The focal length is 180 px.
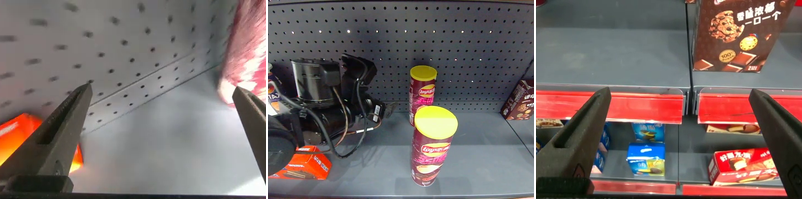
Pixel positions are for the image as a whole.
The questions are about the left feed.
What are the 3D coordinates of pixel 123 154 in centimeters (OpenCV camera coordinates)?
(-1.1, 7.2, 23.6)

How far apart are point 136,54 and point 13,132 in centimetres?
14.2

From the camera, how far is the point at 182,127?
0.233 m

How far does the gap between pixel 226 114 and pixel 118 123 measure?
0.147 m

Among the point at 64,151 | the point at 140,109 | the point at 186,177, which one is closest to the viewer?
the point at 64,151

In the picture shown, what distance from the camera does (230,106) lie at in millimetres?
229

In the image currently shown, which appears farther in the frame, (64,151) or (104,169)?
(104,169)

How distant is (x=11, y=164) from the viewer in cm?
7.3

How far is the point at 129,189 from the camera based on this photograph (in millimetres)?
213

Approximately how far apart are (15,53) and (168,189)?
198 mm

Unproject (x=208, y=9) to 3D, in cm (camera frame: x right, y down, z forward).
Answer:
(7.8, -9.4, 18.2)

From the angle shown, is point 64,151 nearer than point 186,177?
Yes

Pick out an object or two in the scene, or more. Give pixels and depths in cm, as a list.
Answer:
- orange carton [4,143]: 17.7 cm

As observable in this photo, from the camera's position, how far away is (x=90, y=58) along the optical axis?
0.175 m

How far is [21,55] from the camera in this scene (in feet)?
0.486

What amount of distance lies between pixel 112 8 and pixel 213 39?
0.455ft

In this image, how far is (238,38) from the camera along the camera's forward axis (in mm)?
146

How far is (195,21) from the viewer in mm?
188
